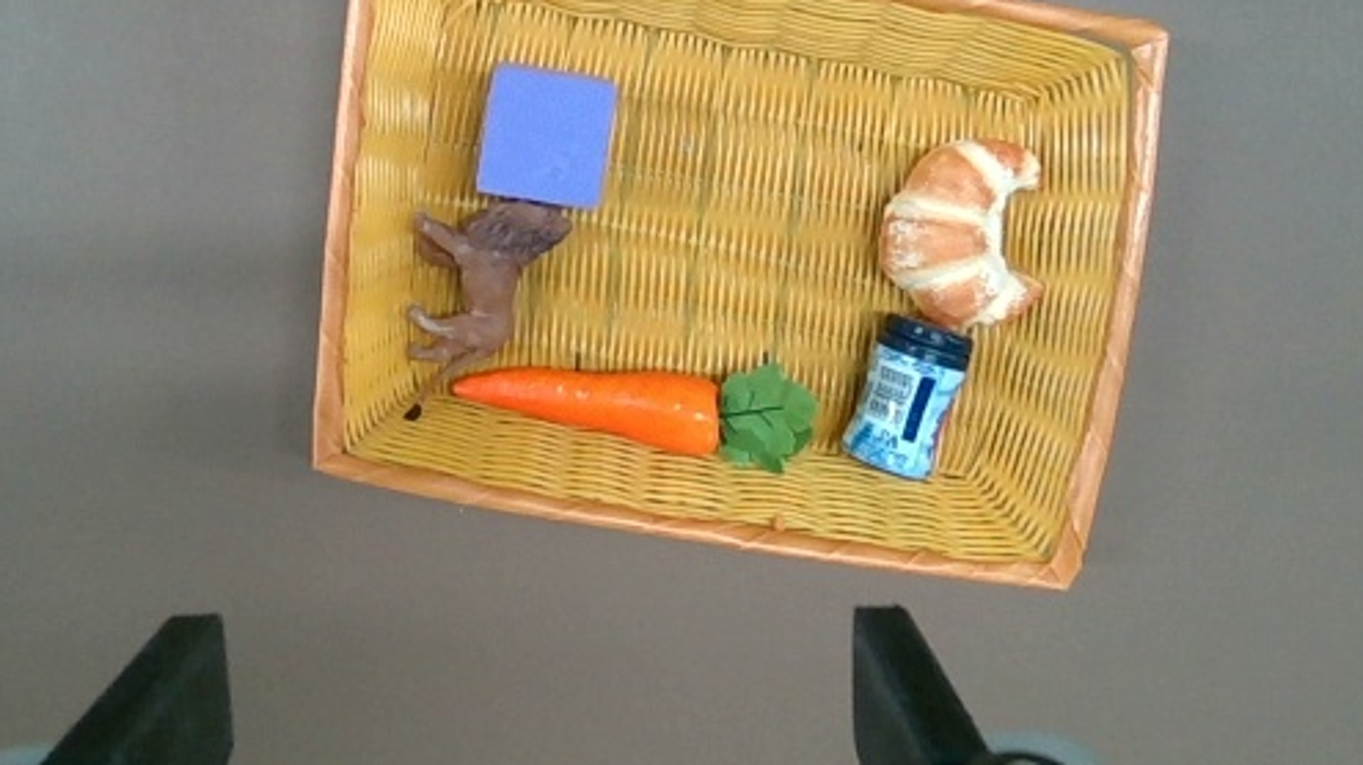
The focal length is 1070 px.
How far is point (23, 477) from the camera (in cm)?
59.0
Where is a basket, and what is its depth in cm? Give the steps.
Location: (788, 89)
Endpoints: (332, 185), (1132, 312)
Apparent size = √((1132 - 332)² + (312 - 185)²) = 810 px
Real size ≈ 39.4 cm
Depth = focal length × real size / apparent size = 1070 × 39.4 / 810 = 52.0 cm
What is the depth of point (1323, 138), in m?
0.57
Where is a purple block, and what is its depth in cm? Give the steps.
Location: (549, 122)
Endpoints: (537, 199), (556, 71)
Apparent size = √((556 - 537)² + (199 - 71)²) = 129 px
Real size ≈ 6.2 cm
Depth = focal length × real size / apparent size = 1070 × 6.2 / 129 = 51.4 cm
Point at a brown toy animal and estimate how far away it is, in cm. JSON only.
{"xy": [502, 235], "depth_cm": 54.9}
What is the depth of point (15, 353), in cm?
58.4
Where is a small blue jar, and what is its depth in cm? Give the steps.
Location: (918, 370)
Endpoints: (882, 469), (931, 326)
Apparent size = √((931 - 882)² + (469 - 326)²) = 151 px
Real size ≈ 7.8 cm
Depth = focal length × real size / apparent size = 1070 × 7.8 / 151 = 55.3 cm
